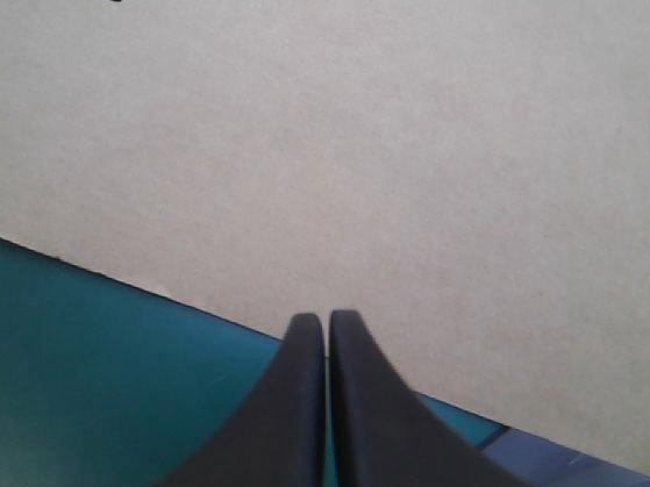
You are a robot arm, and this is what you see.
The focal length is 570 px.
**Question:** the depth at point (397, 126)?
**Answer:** 22.4 cm

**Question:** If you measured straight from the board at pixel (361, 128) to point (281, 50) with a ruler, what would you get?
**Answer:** 4.4 cm

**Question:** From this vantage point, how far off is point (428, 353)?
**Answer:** 21.0 cm

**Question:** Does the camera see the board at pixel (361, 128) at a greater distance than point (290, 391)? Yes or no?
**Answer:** Yes

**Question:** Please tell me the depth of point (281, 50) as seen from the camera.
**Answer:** 22.2 cm

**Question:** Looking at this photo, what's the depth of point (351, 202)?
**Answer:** 21.5 cm

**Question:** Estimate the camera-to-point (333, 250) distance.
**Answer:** 21.1 cm

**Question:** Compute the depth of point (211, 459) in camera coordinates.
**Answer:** 7.1 cm

